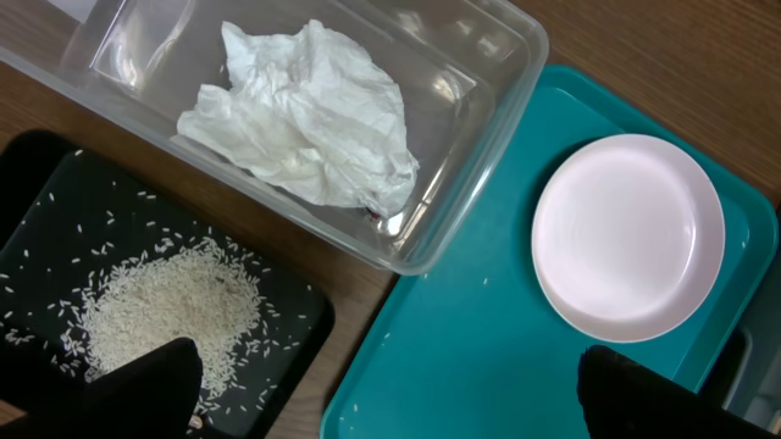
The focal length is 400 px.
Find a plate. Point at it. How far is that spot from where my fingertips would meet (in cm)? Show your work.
Where the fingertips would meet: pixel (387, 361), depth ≈ 9.5 cm
Plate: pixel (627, 229), depth ≈ 37.3 cm
Ahead = object depth − fingertip depth = 37.3 − 9.5 = 27.8 cm
Right of the fingertips ≈ 22.5 cm
Down from the fingertips ≈ -2.5 cm
Distance = √(ahead² + right² + down²) = √(27.8² + 22.5² + (-2.5)²) = 35.9 cm
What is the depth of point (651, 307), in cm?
37.8
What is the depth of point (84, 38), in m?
0.311
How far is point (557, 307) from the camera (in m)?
0.355
